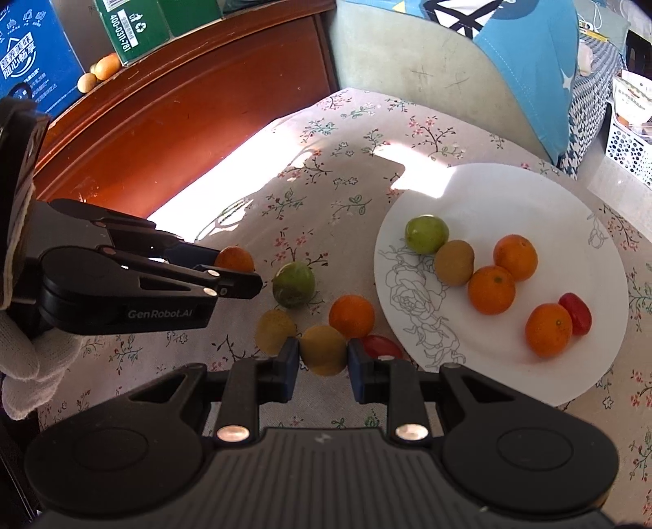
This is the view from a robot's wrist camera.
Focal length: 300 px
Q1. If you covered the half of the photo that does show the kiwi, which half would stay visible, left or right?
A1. Left.

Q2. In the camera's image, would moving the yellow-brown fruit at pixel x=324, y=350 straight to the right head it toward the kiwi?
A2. Yes.

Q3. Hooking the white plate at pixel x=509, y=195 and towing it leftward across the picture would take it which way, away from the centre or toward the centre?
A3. Toward the centre.

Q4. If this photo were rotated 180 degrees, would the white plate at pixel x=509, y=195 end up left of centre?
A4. Yes.

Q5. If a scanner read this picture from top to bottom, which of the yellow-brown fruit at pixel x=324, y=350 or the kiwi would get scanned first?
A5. The kiwi.

